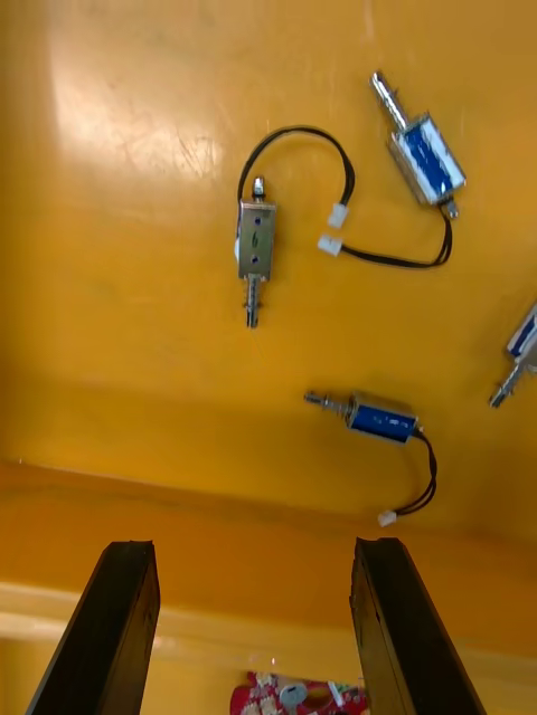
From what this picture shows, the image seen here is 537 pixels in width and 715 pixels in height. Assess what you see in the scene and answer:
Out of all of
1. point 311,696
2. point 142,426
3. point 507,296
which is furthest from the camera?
point 311,696

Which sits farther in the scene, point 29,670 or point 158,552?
point 29,670

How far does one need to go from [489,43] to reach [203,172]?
117 millimetres

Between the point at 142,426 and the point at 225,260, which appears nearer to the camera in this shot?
the point at 225,260

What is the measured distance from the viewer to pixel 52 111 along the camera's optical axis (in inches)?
6.75

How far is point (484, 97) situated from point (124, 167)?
0.144 metres

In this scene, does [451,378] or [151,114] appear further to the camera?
[451,378]

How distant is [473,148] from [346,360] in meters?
0.101

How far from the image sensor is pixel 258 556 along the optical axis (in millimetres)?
201

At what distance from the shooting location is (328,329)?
19.8 cm

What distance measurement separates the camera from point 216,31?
0.162 m

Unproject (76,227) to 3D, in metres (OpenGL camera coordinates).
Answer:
(-0.077, 0.051, -0.186)

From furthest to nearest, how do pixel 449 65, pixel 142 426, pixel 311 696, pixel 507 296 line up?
1. pixel 311 696
2. pixel 142 426
3. pixel 507 296
4. pixel 449 65

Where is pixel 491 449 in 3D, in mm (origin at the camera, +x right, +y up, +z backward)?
(116, -51, -217)

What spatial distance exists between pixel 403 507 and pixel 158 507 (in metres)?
0.126

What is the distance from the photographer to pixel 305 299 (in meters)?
0.194

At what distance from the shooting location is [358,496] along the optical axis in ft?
0.747

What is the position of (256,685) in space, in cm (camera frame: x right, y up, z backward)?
(-0.1, -20.3, -26.0)

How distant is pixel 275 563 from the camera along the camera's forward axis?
0.653 feet

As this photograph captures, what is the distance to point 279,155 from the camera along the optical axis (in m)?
0.175

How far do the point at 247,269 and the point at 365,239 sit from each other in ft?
0.171

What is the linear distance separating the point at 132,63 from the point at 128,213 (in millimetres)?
56

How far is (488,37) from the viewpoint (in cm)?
16.0
